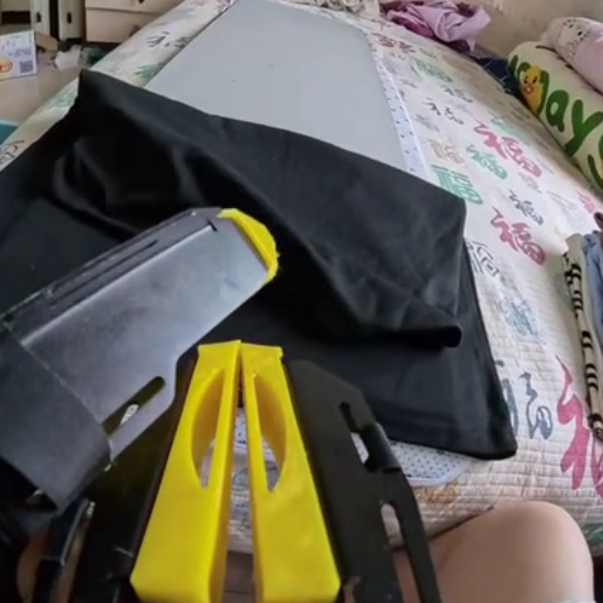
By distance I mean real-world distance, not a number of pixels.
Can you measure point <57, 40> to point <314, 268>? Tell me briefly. I'd say 121.5 inches.
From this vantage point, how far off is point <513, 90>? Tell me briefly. About 85.4 inches.
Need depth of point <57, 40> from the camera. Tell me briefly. The depth is 89.1 inches.
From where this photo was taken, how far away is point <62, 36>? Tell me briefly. It's roughly 88.9 inches from the lens.
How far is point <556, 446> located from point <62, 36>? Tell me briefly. About 134.7 inches, straight-line.
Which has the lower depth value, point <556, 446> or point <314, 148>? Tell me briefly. Point <556, 446>, by the look of it.
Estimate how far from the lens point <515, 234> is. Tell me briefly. It's roughly 35.4 inches from the lens.
